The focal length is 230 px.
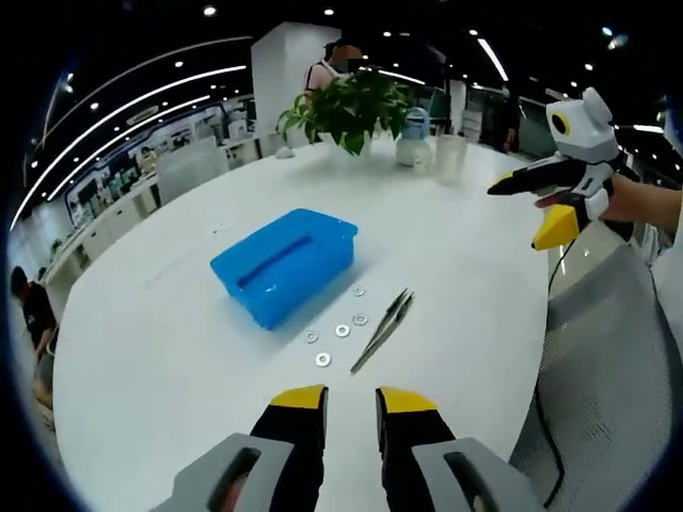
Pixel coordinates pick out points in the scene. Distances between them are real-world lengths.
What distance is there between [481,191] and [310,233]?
480 millimetres

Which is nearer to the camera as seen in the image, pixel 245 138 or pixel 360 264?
pixel 360 264

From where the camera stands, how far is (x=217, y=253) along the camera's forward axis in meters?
0.35

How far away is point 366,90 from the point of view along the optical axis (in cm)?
43.6

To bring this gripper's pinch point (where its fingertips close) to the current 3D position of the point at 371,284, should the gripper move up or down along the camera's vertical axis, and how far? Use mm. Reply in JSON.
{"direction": "up", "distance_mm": 46}

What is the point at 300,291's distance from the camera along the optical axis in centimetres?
24.8

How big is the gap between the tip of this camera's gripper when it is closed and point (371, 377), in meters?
0.09

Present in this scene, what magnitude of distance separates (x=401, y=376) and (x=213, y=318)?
0.782ft

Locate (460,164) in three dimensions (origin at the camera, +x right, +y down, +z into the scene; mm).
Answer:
(293, -305, 525)

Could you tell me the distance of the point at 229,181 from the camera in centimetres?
67.0

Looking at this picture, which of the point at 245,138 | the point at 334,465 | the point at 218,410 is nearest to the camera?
the point at 334,465

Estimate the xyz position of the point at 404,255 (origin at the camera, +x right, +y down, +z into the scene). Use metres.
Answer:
(0.073, -0.028, 0.325)

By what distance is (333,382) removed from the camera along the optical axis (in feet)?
0.64

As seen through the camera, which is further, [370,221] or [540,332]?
[370,221]

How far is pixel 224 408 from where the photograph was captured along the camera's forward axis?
0.17m

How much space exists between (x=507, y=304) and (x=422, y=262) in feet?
0.45

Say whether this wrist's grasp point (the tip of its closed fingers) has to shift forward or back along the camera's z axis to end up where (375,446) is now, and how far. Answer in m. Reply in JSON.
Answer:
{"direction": "forward", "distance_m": 0.033}

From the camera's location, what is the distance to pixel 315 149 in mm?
891

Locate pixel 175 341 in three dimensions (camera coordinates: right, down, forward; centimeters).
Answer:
(-23.9, 9.0, 22.0)

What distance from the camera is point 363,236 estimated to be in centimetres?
36.4

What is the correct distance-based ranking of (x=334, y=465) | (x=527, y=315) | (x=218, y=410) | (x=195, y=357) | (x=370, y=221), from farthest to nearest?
(x=370, y=221), (x=527, y=315), (x=195, y=357), (x=218, y=410), (x=334, y=465)

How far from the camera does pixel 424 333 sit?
23.0 cm

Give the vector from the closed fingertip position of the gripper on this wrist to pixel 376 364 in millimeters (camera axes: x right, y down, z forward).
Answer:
(17, 29, 92)

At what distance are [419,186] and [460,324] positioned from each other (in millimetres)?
411

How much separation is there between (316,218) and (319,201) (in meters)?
0.15

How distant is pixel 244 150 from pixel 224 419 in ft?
10.13
